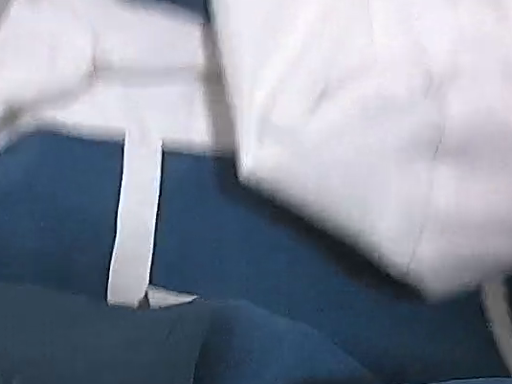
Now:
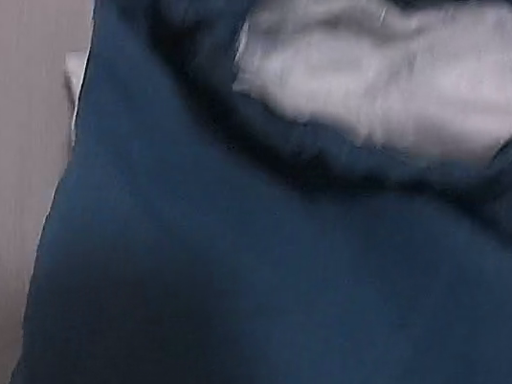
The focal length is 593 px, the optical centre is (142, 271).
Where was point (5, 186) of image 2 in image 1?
out of view
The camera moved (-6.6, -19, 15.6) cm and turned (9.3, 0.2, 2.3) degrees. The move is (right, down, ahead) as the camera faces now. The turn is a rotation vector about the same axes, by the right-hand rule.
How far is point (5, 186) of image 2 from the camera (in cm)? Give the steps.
Same point in image 1: out of view, so can't triangulate
Depth by eye ≈ 21.1 cm
